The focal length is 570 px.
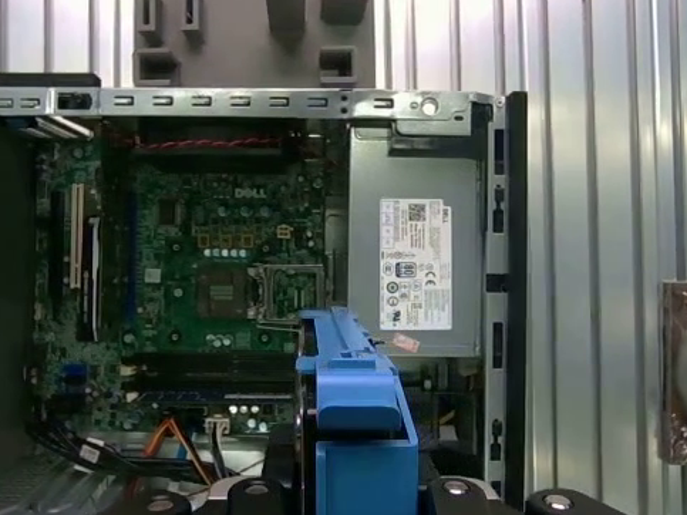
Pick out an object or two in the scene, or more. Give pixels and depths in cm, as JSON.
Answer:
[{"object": "disk", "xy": [354, 406], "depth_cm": 12.4}]

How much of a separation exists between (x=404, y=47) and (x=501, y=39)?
87 millimetres

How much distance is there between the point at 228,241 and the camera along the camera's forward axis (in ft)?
1.53

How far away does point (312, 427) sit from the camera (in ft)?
0.42

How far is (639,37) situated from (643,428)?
350mm

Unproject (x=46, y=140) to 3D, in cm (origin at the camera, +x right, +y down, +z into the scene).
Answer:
(-24.6, -9.7, 44.8)

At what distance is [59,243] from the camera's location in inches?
17.90

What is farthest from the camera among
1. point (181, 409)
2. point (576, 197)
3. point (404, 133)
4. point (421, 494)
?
point (576, 197)

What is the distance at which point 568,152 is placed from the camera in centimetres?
50.9

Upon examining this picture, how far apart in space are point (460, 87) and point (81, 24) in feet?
1.11

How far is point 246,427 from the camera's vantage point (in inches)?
18.24

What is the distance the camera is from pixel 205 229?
46.5cm

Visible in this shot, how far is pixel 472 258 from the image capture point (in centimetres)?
33.9

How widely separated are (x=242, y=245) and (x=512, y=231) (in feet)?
0.73

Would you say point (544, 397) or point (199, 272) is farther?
point (544, 397)

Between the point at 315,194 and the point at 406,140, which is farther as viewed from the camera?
the point at 315,194

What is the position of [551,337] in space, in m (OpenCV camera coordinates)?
(0.183, 0.071, 0.512)

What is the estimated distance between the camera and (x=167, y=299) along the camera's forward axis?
465 mm
